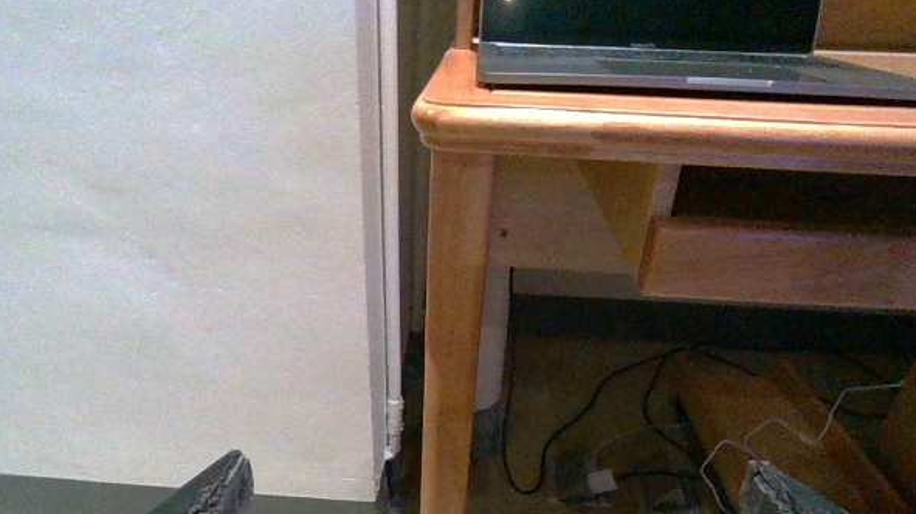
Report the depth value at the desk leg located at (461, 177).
Approximately 0.363 metres
